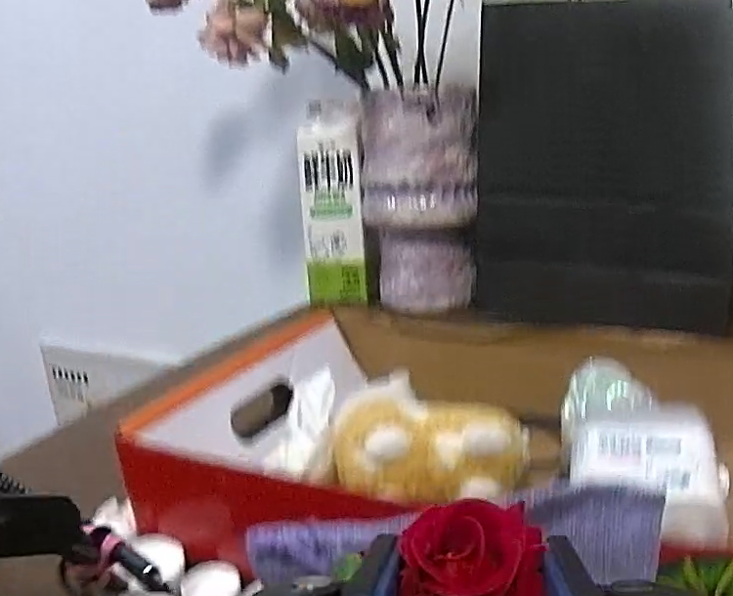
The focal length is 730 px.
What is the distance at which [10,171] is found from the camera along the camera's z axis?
132.9cm

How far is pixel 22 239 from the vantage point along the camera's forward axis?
135.7cm

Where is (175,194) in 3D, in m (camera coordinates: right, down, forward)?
(-0.298, -0.162, 1.097)

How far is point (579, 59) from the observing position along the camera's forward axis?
637 millimetres

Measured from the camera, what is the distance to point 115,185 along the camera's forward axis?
116.5 cm

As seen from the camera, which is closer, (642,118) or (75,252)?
(642,118)

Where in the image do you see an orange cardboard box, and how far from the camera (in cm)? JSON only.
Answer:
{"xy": [198, 497], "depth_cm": 33.0}

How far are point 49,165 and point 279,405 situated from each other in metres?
1.010

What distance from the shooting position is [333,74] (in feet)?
2.965

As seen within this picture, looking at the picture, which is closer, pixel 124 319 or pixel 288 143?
pixel 288 143

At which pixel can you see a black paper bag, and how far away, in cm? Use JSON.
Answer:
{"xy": [609, 163], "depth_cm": 64.4}

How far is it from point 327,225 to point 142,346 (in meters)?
0.547

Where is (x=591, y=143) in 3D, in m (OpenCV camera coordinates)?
(0.206, -0.149, 0.648)

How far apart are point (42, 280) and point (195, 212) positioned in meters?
0.477

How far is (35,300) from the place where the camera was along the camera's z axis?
54.19 inches

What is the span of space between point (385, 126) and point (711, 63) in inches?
12.99

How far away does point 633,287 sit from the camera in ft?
2.133

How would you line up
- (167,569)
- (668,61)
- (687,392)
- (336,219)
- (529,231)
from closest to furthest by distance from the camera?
(167,569), (687,392), (668,61), (529,231), (336,219)

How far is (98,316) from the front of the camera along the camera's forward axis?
1.274m
